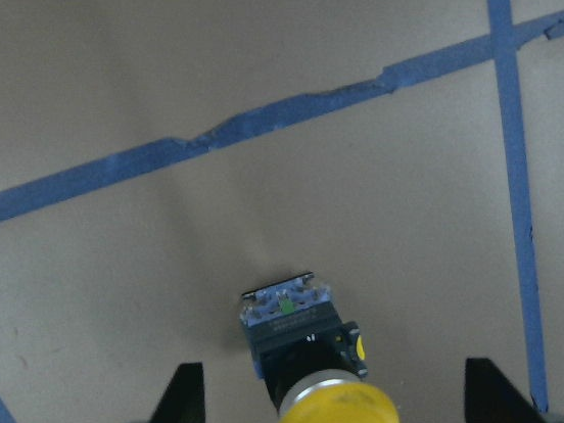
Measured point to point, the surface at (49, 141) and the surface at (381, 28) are 0.126 m apart.
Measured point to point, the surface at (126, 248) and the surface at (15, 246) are 0.038 m apart.
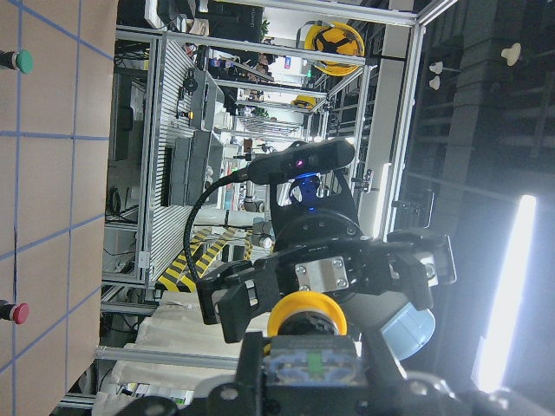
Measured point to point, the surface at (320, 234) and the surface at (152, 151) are 1.668 m apart.
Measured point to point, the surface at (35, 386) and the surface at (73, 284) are 0.267 m apart.
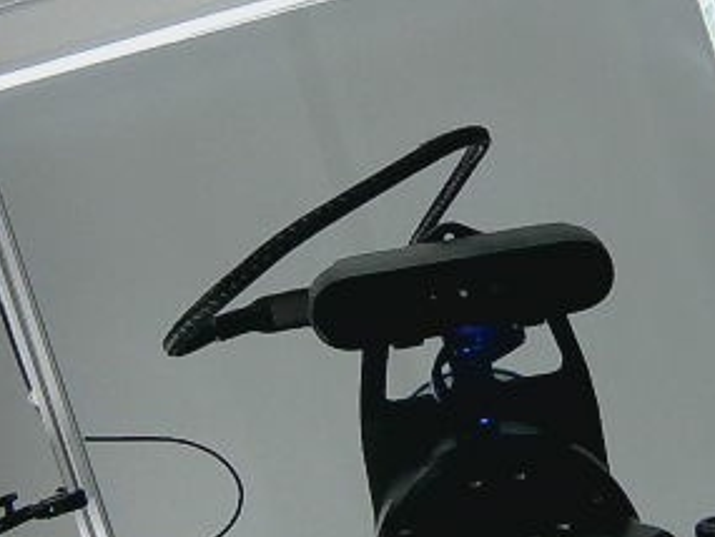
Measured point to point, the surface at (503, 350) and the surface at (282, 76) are 2.156 m apart.
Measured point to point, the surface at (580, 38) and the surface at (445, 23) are 0.284 m apart.
